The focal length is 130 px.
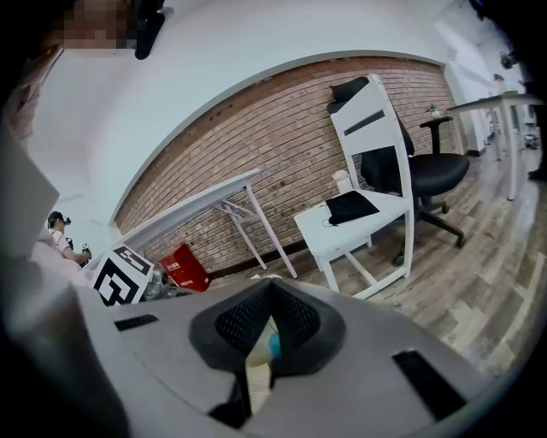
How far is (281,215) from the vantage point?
105.2cm

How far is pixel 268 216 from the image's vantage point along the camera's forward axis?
1064mm

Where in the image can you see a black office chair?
(427, 170)

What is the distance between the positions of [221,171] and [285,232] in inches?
28.85

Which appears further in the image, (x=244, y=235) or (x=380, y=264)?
(x=244, y=235)

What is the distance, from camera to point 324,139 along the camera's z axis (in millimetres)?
851

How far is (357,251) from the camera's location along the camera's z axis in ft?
2.518

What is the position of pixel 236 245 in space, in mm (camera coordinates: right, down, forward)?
(-361, 280, 1171)

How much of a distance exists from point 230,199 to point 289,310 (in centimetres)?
105.2

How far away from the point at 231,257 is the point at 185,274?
1.675 feet

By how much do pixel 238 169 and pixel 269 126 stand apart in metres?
0.406

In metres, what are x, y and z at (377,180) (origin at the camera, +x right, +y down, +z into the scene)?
(0.516, -0.177, 0.541)

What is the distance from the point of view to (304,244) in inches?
43.12

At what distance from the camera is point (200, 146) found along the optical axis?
0.918 meters

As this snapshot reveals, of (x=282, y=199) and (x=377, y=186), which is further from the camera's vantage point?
(x=282, y=199)

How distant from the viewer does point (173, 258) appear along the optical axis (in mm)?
1048

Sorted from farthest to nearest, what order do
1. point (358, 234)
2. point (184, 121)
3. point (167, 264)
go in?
point (167, 264) > point (184, 121) > point (358, 234)

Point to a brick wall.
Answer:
(281, 145)

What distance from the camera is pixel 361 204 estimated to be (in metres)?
0.429
